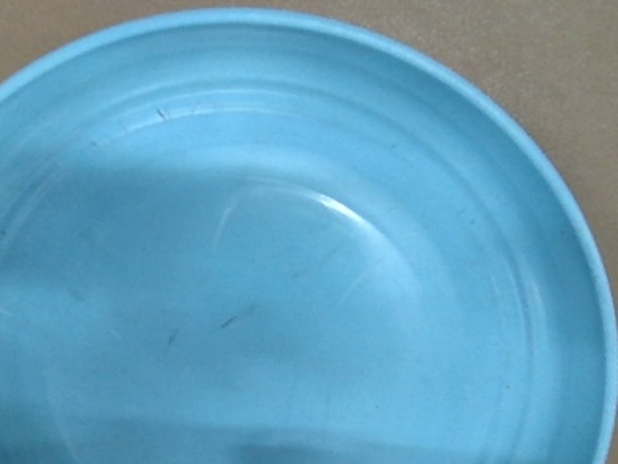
In camera coordinates, point (238, 60) has a depth of 15 cm.
The estimated depth of the blue plate seen at (5, 224) from the camera is 16 cm.
From the viewpoint of this photo, point (414, 357) is 18 cm away.
The blue plate seen at (5, 224) and point (414, 357) sit about 12 cm from each other.
Seen from the camera, point (475, 444) lies at a depth of 18 cm.
